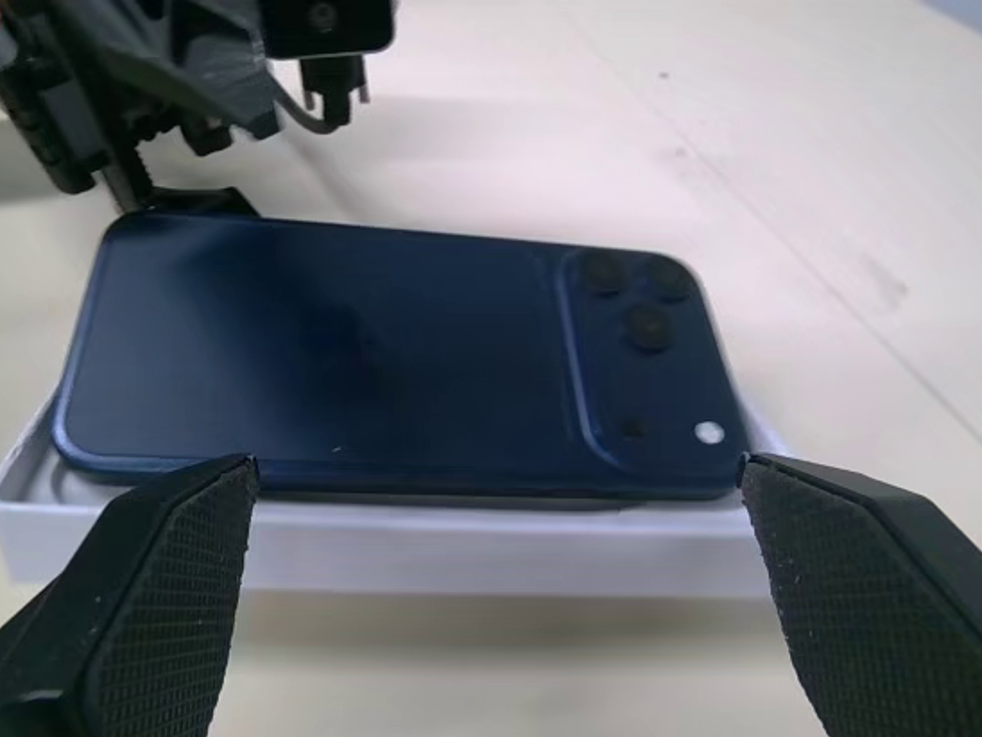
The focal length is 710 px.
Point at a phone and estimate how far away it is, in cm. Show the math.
Position in the image: (619, 413)
Edges: (73, 340), (733, 393)
Apparent size = √((733 - 73)² + (393 - 340)²) = 662 px
True size ≈ 13.9 cm
Depth = focal length · true size / apparent size = 710 · 13.9 / 662 = 14.9 cm
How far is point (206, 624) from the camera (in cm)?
8.0
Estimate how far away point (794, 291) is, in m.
0.29
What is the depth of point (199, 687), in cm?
7.7
